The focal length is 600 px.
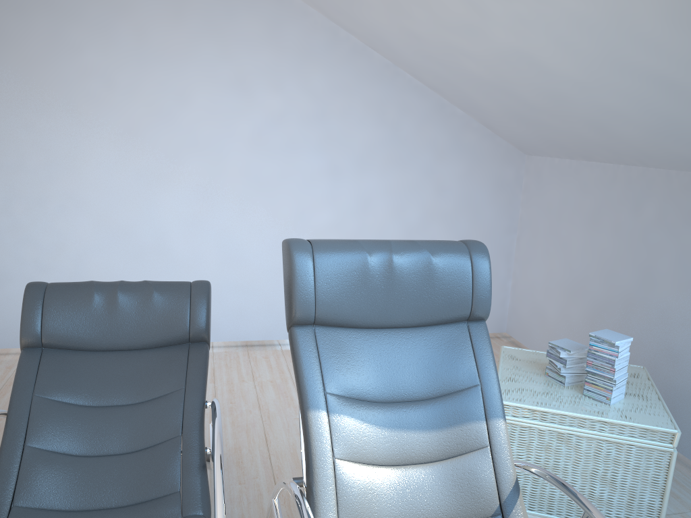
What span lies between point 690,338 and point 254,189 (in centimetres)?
284

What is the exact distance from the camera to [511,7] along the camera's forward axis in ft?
8.09

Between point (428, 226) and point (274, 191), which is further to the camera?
point (428, 226)

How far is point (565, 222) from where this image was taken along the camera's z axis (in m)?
4.17

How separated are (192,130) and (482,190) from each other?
2209mm

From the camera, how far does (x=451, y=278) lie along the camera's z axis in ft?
6.89

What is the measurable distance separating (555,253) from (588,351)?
1.74 meters

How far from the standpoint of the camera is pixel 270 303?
14.6 ft

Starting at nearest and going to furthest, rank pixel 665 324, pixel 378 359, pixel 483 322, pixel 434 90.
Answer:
pixel 378 359 → pixel 483 322 → pixel 665 324 → pixel 434 90

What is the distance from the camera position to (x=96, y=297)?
2.44 meters

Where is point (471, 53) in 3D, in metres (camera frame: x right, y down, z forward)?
(0.68, -1.11, 3.23)

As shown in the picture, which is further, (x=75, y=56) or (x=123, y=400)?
(x=75, y=56)

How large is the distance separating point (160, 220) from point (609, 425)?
3.06 metres

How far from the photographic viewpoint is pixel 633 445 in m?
2.48

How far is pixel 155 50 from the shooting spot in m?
3.91

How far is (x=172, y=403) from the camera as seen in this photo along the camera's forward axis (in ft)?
7.35

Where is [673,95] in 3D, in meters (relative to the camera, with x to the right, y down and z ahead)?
(1.32, -0.66, 2.42)

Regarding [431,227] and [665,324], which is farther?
[431,227]

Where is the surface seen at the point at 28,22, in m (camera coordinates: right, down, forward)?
(-1.97, -1.47, 3.71)

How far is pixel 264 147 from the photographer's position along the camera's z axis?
13.8 feet

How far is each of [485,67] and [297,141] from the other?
148 cm

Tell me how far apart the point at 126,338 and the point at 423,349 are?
3.98ft

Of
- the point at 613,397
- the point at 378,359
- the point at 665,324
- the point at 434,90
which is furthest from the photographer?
the point at 434,90
